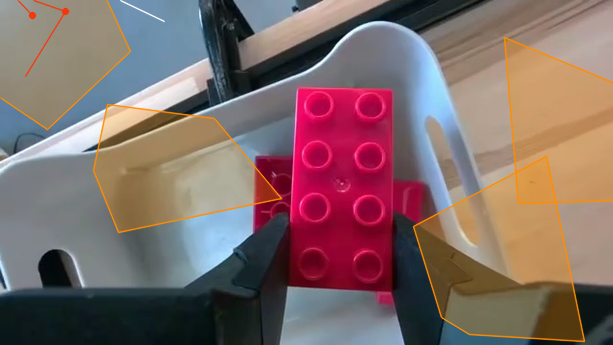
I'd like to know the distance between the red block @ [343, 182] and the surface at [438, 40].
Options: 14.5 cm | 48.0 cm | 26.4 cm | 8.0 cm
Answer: 14.5 cm
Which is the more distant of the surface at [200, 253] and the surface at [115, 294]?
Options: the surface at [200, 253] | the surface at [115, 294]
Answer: the surface at [200, 253]
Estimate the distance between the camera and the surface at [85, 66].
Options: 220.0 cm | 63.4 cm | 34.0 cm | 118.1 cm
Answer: 118.1 cm
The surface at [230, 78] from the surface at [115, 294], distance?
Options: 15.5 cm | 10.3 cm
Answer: 15.5 cm
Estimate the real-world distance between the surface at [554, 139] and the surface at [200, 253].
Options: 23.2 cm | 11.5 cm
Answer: 23.2 cm
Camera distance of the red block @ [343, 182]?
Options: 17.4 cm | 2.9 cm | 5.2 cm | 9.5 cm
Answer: 9.5 cm
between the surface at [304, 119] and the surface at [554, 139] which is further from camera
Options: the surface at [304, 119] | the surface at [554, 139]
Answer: the surface at [554, 139]
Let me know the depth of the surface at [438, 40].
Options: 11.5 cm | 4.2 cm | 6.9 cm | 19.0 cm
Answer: 19.0 cm
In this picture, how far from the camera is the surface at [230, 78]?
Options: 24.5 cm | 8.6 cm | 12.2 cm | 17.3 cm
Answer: 17.3 cm
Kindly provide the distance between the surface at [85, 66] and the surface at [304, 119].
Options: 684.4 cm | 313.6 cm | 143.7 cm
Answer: 143.7 cm
